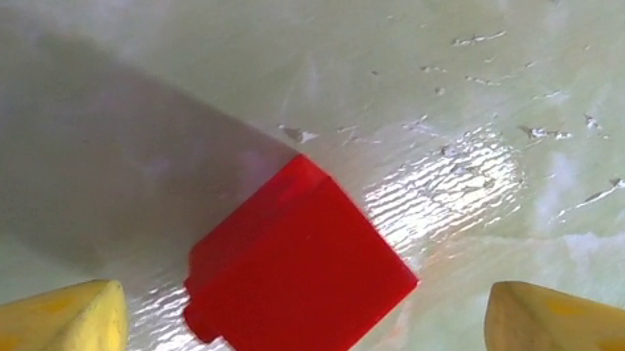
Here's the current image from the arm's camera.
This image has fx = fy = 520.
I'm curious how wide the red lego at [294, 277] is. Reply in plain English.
The width of the red lego at [294, 277] is 3.7 centimetres.

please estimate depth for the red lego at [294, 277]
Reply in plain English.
The z-distance from the camera to the red lego at [294, 277] is 10.6 centimetres.

